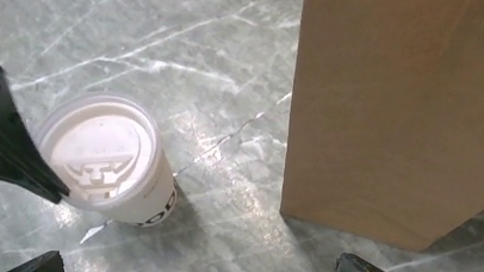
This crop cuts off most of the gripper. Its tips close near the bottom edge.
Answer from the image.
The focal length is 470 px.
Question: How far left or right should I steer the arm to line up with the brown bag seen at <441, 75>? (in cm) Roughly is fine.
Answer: 9 cm to the right

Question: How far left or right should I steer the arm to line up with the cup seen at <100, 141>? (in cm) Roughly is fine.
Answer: 8 cm to the left

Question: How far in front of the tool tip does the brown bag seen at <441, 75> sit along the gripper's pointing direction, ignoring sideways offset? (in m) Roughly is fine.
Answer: ~0.06 m

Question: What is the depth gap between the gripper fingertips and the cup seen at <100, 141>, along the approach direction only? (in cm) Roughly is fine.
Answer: ~18 cm

